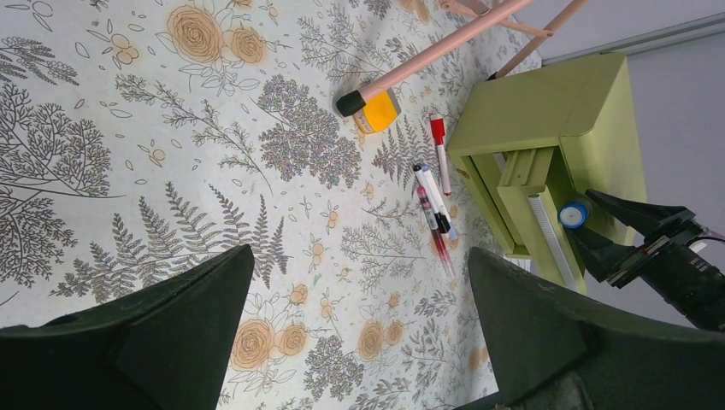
Prompt: Estimate how far the spot at 604,233 lies from the spot at 211,155 in the physical scene. Round it.
Response: 19 inches.

Prompt: depth from camera for the spot at 604,233
Round it.
Response: 19 inches.

Prompt: What's the distance to the spot at 676,301 from the camera position? Round it.
Response: 15 inches.

Prompt: Does the spot at 20,319 lie farther from the camera than the spot at 660,120?
Response: No.

Prompt: Find the real distance, not the image one, between the spot at 20,319 and the spot at 660,120. Round it.
Response: 36 inches.

Prompt: The spot at 626,355 is how far from the spot at 676,301? Round it.
Response: 18 inches.

Prompt: distance camera the spot at 211,155
Round it.
Response: 11 inches.

Prompt: Which one is closer up, the spot at 626,355 or the spot at 343,270?
Response: The spot at 626,355.

